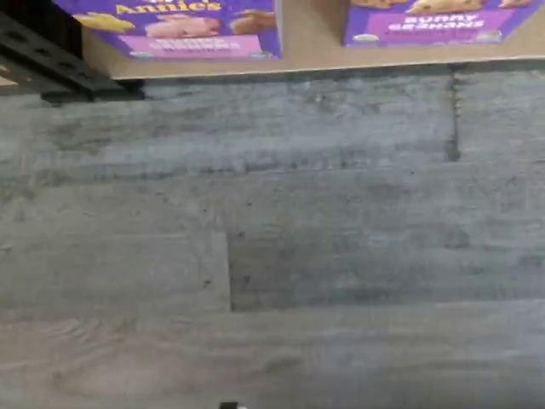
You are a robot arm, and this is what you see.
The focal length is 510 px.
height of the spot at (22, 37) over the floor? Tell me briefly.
Its height is 198 mm.
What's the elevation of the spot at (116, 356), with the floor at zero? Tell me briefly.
Its height is 0 mm.
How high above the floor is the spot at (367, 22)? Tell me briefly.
It's 134 mm up.
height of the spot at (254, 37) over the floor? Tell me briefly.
Its height is 144 mm.
